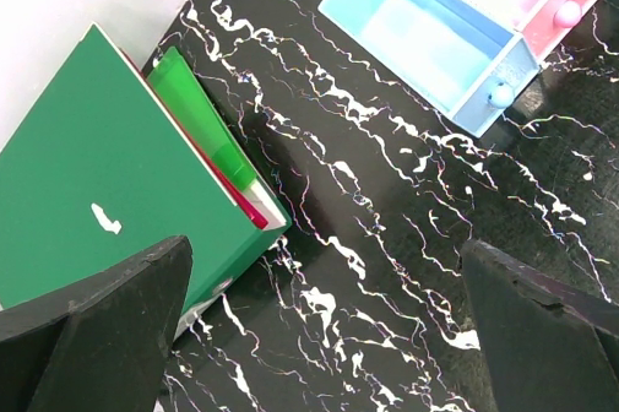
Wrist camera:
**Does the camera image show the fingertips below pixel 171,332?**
no

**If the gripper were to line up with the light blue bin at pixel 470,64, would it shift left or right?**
right

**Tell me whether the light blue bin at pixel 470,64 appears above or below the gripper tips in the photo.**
above

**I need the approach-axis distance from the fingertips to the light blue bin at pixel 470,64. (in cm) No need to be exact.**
27 cm

